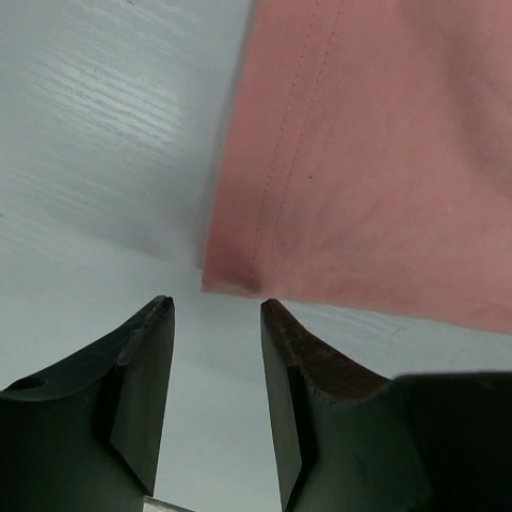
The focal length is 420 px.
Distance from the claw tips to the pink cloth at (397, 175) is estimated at 3.0 inches.
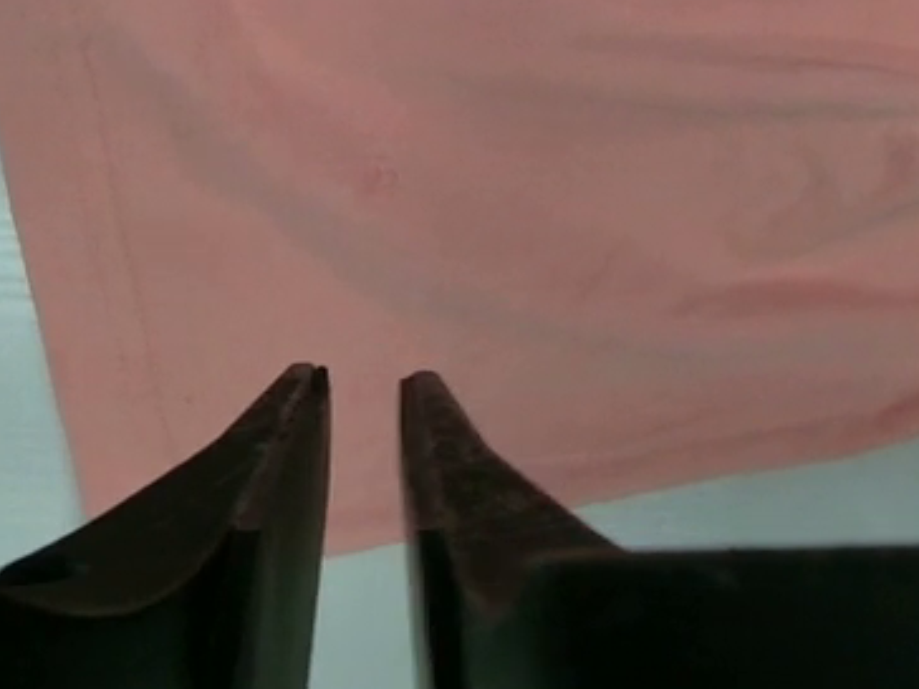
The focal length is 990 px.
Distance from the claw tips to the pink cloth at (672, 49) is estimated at 4.6 inches.
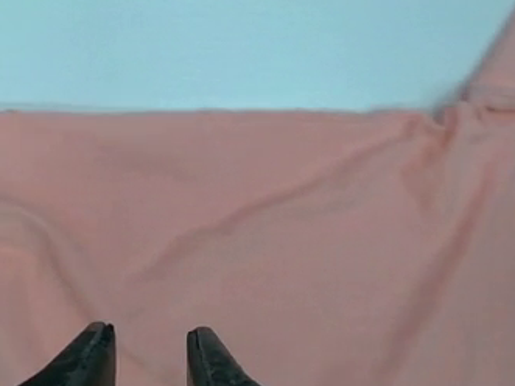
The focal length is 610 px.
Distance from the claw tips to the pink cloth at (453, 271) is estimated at 10.7 inches.
